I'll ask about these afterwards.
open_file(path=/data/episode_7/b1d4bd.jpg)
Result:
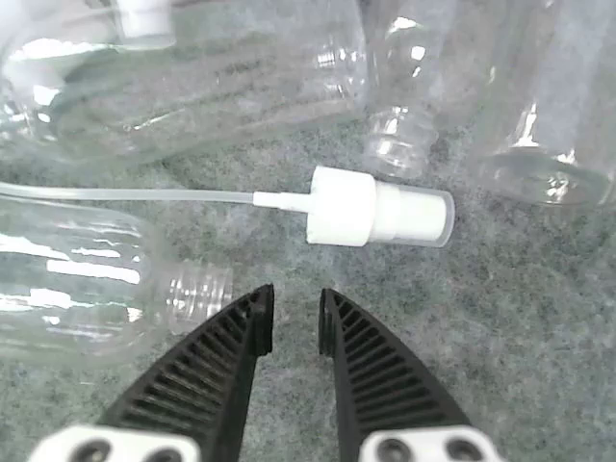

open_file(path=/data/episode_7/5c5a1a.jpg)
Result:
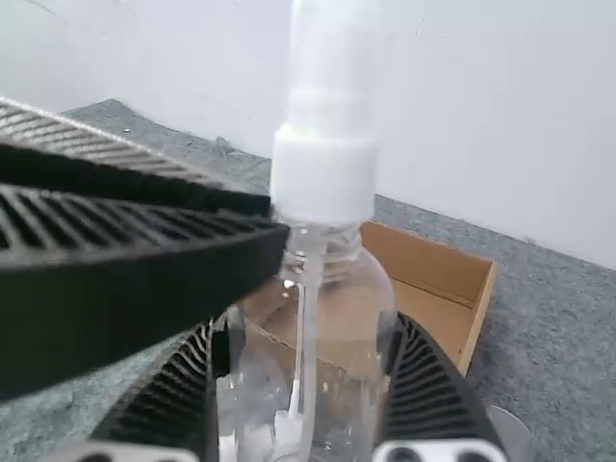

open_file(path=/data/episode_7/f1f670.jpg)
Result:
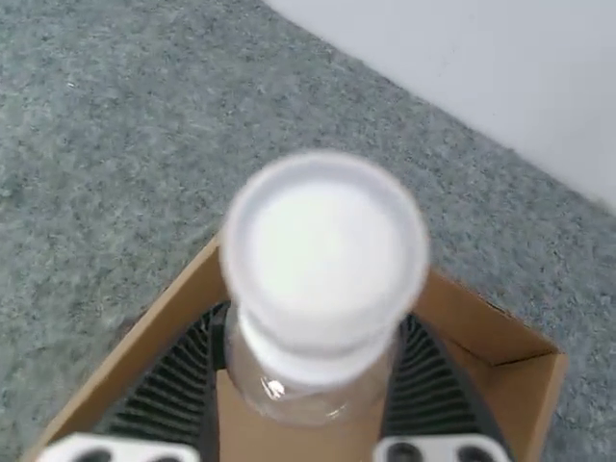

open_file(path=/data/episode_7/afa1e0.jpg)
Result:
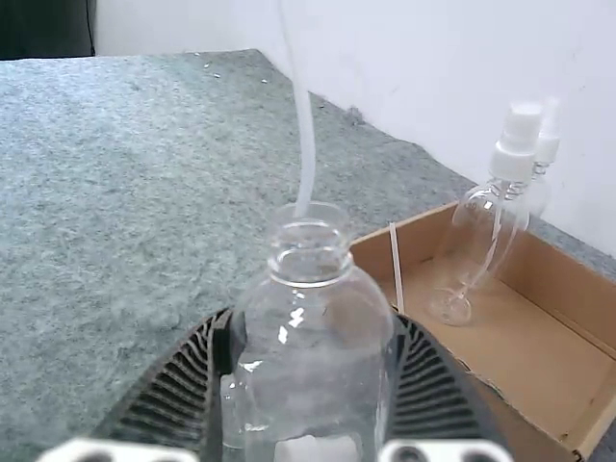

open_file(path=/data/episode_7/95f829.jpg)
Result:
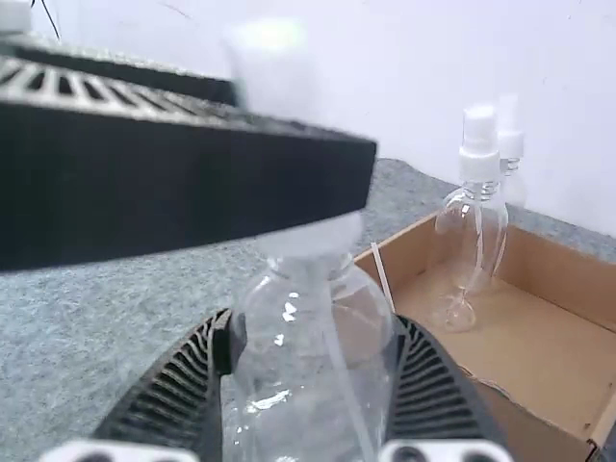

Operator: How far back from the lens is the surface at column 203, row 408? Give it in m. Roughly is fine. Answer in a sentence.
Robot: The surface at column 203, row 408 sits 0.09 m from the camera.
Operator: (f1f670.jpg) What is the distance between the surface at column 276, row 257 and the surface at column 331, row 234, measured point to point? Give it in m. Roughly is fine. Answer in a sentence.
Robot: The surface at column 276, row 257 and the surface at column 331, row 234 sit about 0.01 m from each other.
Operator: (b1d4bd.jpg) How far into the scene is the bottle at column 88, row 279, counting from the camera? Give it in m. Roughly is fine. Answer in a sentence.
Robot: The bottle at column 88, row 279 is at a depth of 0.14 m.
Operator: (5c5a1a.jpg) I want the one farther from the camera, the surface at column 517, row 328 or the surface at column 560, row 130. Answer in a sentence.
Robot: Of the pair the surface at column 517, row 328 and the surface at column 560, row 130, the one farther out is the surface at column 560, row 130.
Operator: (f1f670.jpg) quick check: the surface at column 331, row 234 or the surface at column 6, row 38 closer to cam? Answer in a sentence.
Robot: Of the surface at column 6, row 38 and the surface at column 331, row 234, the one nearer the lens is the surface at column 331, row 234.
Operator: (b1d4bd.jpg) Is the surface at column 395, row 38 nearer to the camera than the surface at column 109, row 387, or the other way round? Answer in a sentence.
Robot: Of the surface at column 109, row 387 and the surface at column 395, row 38, nearest the camera position is the surface at column 109, row 387.
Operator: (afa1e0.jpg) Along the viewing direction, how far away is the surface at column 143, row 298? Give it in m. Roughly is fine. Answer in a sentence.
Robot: From where the picture was taken, the surface at column 143, row 298 is about 0.27 m away.
